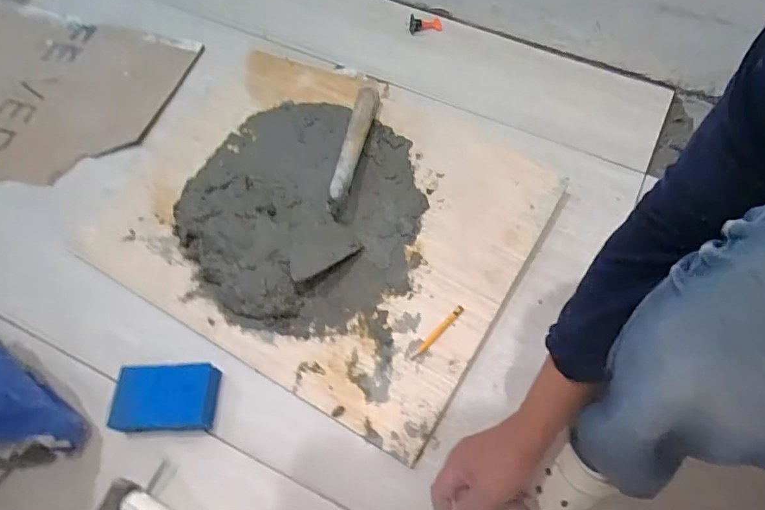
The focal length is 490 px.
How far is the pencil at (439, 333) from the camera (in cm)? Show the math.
Edges: (463, 307), (413, 357)
Real size across the line of sight ≈ 8.9 cm
Size in the image = √((463 − 413)² + (357 − 307)²) = 71 px
Distance from the camera = focal length × real size ÷ size in the image = 490 × 8.9 ÷ 71 = 61.4 cm
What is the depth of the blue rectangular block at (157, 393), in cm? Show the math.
Edges: (111, 399), (218, 396)
Real size across the line of sight ≈ 12.8 cm
Size in the image = √((218 − 111)² + (399 − 396)²) = 107 px
Distance from the camera = focal length × real size ÷ size in the image = 490 × 12.8 ÷ 107 = 58.6 cm
